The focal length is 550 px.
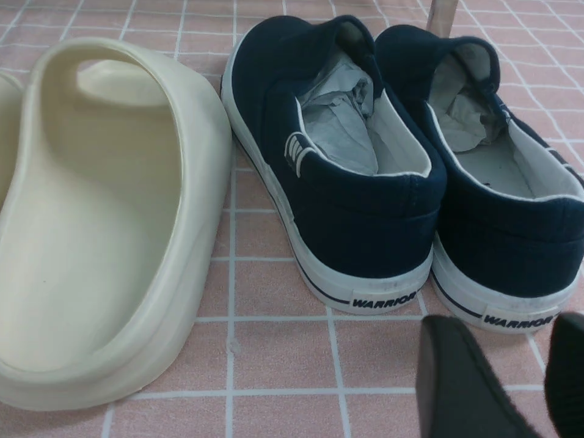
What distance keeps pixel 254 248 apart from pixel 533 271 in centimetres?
14.5

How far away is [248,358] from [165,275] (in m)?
0.059

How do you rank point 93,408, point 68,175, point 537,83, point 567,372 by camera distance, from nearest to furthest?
point 567,372
point 93,408
point 68,175
point 537,83

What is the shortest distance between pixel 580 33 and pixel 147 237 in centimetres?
48.7

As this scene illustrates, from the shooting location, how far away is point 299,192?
10.60 inches

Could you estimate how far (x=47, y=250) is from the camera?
280mm

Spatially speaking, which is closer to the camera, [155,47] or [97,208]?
[97,208]

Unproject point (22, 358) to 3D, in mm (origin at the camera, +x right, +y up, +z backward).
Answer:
(-117, -60, -237)

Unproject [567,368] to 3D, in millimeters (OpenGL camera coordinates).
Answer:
(56, -30, -115)

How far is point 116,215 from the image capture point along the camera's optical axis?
30.3 cm

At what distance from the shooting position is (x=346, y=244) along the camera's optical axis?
0.259 m

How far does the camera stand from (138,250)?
288 mm

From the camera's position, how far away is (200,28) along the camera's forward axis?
1.704 feet

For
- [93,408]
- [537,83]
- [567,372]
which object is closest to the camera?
[567,372]

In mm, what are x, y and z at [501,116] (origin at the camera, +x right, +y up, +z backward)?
(111, 54, -298)

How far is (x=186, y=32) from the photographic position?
0.512 metres

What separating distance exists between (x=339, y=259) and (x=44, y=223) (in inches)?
6.11

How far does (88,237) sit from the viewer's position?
29.1cm

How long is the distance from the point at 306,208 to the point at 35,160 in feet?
0.490

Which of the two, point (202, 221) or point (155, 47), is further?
point (155, 47)

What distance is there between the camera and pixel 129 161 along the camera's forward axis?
1.077 ft

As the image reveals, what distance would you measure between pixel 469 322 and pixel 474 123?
11.2cm

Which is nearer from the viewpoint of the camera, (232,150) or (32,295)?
(32,295)
